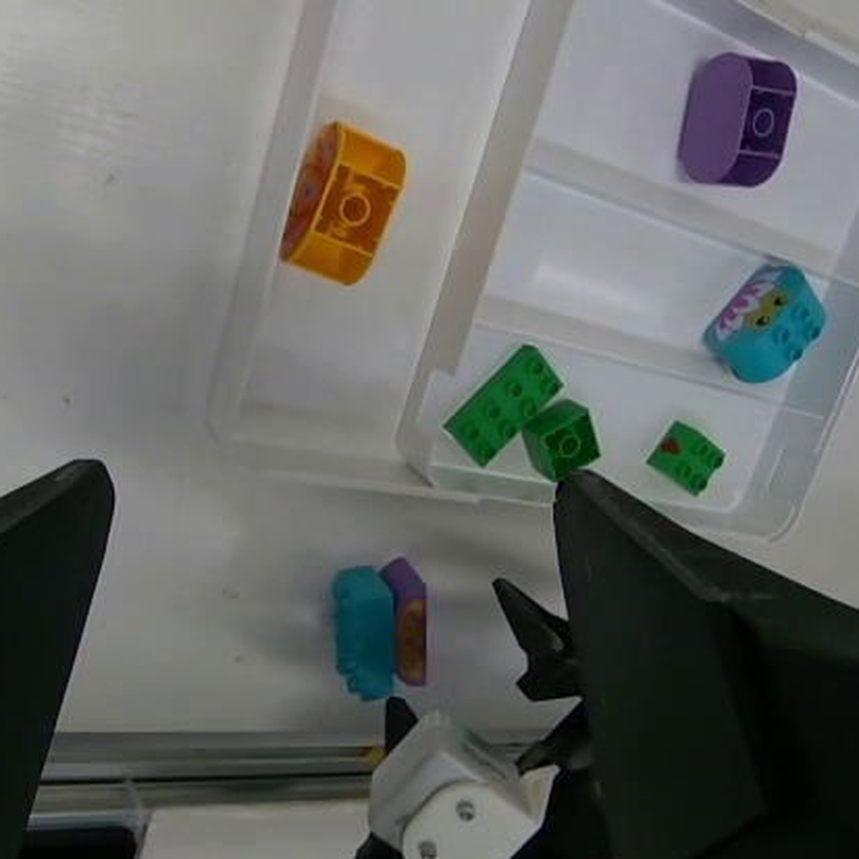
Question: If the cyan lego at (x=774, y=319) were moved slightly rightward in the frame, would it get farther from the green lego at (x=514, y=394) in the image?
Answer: yes

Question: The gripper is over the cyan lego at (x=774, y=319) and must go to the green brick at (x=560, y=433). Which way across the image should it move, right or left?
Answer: left

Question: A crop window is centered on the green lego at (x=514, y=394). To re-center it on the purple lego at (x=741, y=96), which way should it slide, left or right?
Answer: right

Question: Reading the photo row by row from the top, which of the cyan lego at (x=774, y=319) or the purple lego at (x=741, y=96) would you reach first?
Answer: the purple lego

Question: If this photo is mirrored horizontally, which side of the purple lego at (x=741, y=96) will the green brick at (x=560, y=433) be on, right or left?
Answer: right

